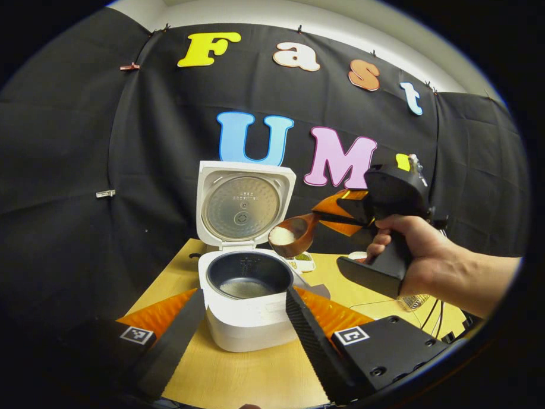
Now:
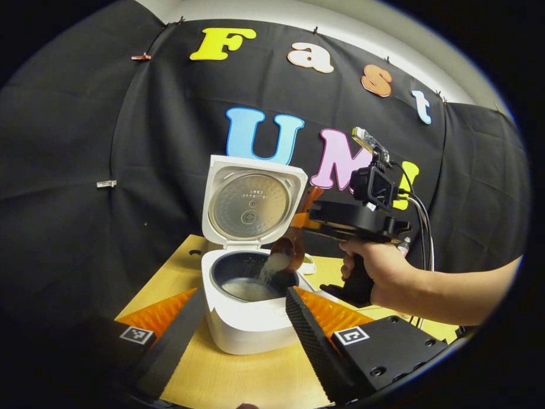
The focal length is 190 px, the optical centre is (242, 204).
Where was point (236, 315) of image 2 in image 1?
[233, 312]
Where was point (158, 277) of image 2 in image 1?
[160, 281]
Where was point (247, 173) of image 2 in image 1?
[236, 176]
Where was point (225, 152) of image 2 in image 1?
[218, 156]
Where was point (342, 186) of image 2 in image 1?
[336, 183]
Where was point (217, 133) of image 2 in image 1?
[209, 138]
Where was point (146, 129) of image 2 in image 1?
[140, 138]
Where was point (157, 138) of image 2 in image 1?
[151, 146]
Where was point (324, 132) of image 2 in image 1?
[314, 130]
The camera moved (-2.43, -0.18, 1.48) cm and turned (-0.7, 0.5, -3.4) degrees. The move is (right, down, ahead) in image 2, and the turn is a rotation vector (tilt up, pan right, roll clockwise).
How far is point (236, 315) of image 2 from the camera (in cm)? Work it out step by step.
Same point in image 1: (233, 312)
Lens distortion: too large to triangulate
Depth by eye ≈ 23.8 cm
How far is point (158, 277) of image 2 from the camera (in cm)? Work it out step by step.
Same point in image 1: (160, 281)
Lens distortion: too large to triangulate
Depth by eye ≈ 50.3 cm
